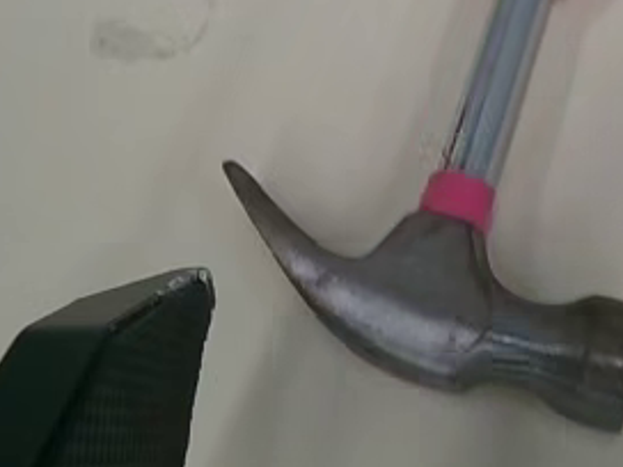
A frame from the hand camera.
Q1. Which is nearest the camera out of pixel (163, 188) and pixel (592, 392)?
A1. pixel (592, 392)

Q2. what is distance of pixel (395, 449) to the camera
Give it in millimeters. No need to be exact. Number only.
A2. 147

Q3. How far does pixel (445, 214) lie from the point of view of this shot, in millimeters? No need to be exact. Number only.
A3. 138

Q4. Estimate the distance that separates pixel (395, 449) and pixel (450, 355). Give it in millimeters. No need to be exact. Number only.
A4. 24

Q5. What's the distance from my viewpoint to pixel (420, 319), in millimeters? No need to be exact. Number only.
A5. 133

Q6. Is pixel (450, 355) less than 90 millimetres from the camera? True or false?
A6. False

